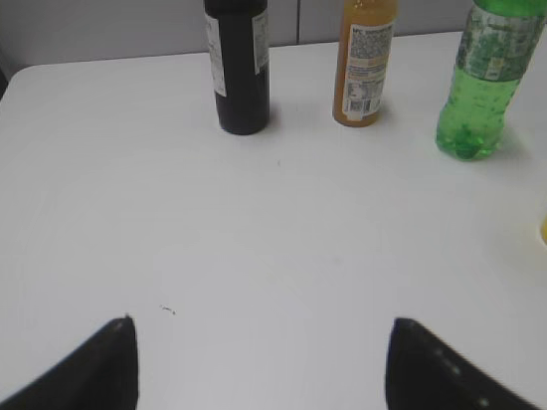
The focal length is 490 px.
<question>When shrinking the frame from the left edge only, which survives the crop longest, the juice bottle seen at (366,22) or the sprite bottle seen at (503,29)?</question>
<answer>The sprite bottle</answer>
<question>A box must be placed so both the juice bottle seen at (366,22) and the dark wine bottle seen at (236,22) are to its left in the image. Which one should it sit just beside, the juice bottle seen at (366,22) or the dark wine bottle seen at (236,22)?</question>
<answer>The juice bottle</answer>
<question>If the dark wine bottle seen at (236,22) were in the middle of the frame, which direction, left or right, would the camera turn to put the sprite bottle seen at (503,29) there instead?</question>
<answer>Right</answer>
